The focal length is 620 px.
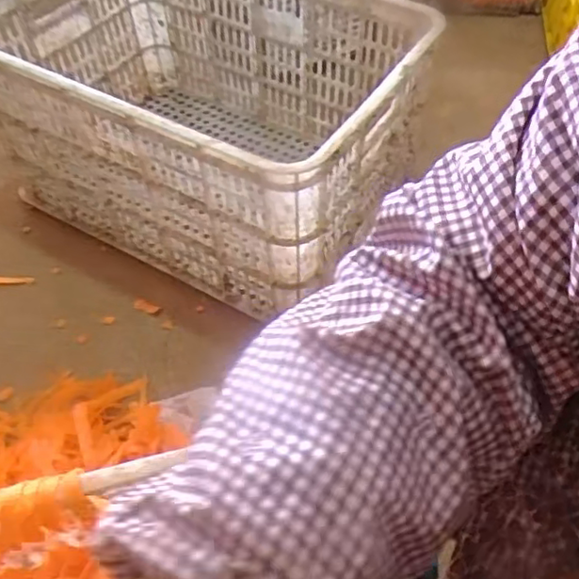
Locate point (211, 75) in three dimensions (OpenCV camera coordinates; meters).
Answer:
(-0.137, -0.380, 1.106)

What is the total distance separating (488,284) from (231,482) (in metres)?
0.137

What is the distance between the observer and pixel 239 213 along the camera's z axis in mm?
759

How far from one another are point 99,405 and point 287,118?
58.1 centimetres

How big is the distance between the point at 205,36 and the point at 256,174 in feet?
1.626

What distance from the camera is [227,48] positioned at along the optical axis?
105.0 cm

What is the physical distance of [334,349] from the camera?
0.883ft

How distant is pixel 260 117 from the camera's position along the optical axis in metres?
1.116

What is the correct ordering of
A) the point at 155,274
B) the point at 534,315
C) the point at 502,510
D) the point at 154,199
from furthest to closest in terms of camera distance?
the point at 155,274 > the point at 154,199 > the point at 502,510 > the point at 534,315

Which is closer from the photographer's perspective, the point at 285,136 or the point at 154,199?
the point at 154,199

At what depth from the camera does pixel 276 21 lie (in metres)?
0.951

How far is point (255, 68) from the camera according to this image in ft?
3.474

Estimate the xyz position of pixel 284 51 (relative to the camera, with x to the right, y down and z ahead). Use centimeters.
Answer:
(-0.7, -39.1, 101.3)

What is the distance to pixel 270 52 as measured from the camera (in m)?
1.021

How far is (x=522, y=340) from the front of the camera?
280 millimetres

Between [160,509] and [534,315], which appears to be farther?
[534,315]

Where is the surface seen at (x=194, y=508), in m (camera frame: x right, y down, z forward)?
(-0.033, 0.076, 0.221)

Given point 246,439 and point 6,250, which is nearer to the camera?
point 246,439

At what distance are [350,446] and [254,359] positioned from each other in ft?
0.212

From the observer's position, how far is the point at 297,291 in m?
0.835

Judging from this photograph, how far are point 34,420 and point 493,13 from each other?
120.5cm

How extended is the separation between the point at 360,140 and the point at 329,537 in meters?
0.574

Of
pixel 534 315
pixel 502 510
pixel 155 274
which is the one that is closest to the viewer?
pixel 534 315
